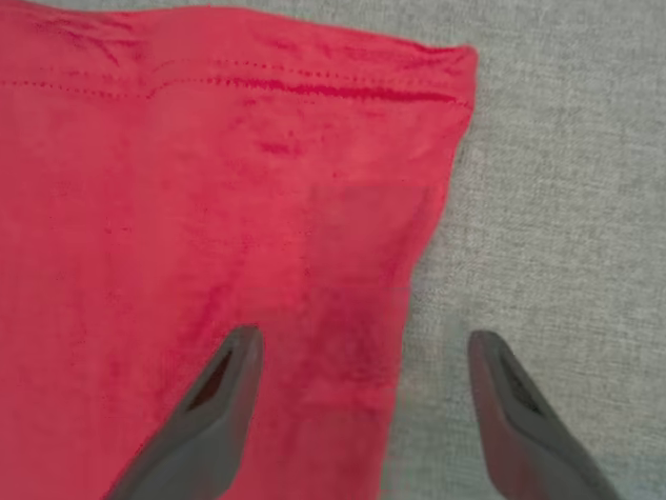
Please tell me the depth of the surface at (x=543, y=139) as seen from the camera.
=> about 13.6 cm
What's the difference between how far the surface at (x=555, y=348) is and how far the surface at (x=500, y=426) is from the camera?
=> about 4.8 cm
Check whether the distance from the camera to the surface at (x=148, y=159) is below 8 cm.
=> no
